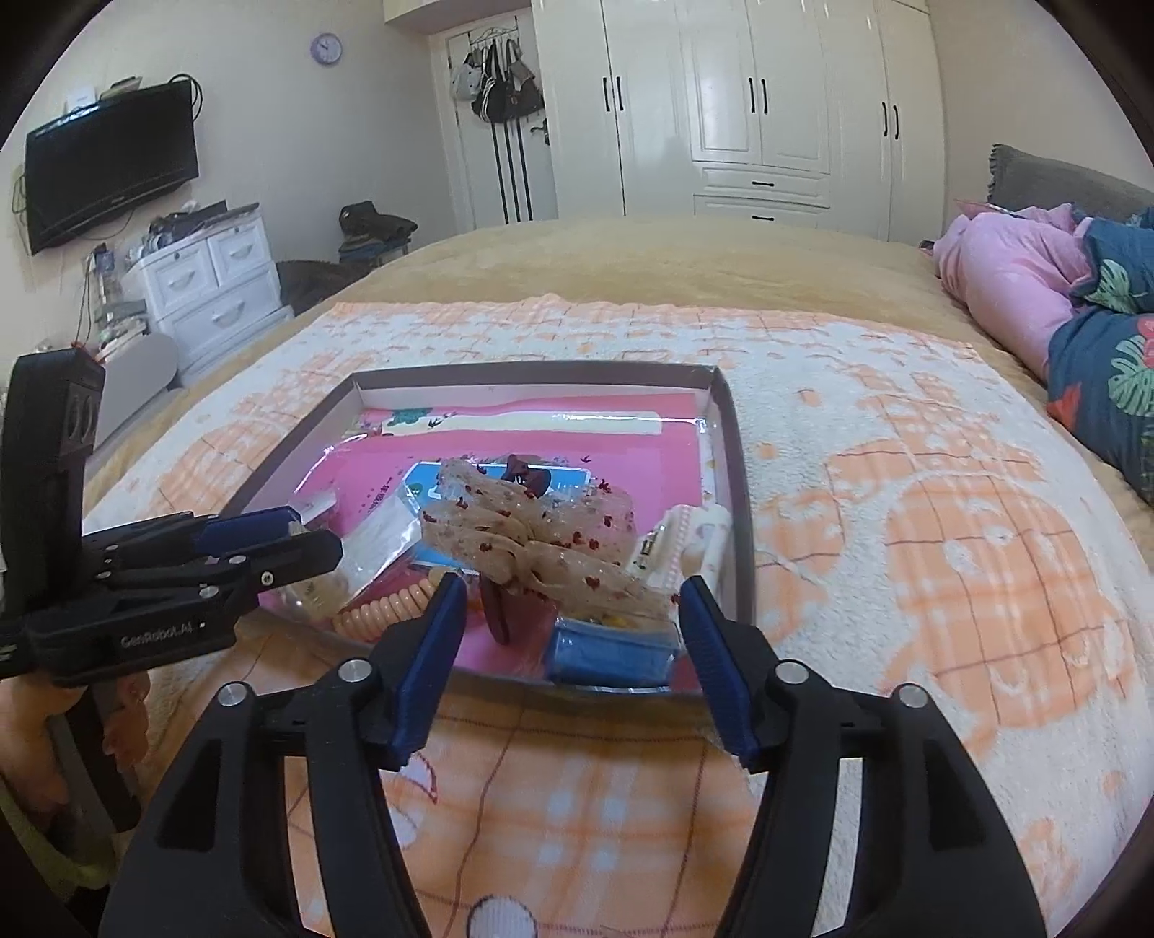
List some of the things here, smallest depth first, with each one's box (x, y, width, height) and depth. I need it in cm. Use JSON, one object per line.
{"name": "beige spiral hair tie", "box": [332, 567, 116, 76], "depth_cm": 18.3}
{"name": "clear plastic packet", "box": [276, 486, 145, 139], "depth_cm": 22.0}
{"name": "pink box", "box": [222, 361, 533, 323], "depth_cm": 29.3}

